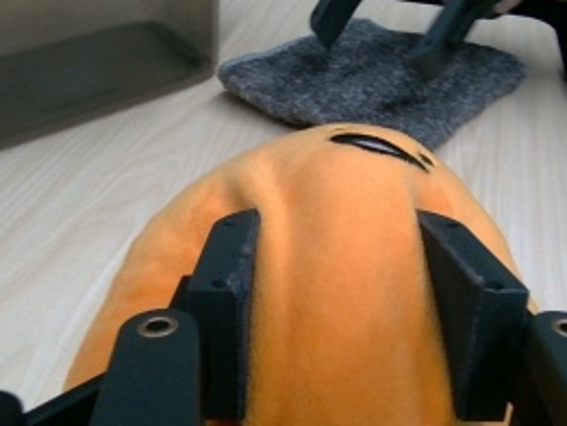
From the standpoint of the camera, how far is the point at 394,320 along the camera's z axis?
0.08 metres

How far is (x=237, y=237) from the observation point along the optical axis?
0.09m

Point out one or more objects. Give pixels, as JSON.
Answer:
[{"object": "plush", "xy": [344, 174]}]

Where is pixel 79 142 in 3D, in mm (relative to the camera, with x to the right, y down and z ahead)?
(-123, -43, 286)

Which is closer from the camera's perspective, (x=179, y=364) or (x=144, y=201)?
(x=179, y=364)

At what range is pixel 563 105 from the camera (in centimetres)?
31.6

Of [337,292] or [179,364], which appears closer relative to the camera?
[179,364]

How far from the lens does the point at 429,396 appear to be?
8.0 centimetres

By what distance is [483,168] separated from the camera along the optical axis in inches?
10.63

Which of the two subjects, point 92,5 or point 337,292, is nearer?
point 337,292

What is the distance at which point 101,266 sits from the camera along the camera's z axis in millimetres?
219

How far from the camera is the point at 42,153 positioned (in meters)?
0.28

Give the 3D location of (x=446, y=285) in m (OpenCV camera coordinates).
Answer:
(0.029, 0.013, 0.083)

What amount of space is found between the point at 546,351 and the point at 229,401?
49mm

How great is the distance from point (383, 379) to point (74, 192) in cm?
22.2

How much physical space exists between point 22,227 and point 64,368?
8.8 centimetres

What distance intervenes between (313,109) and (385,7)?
220mm

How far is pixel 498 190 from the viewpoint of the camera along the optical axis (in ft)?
0.84
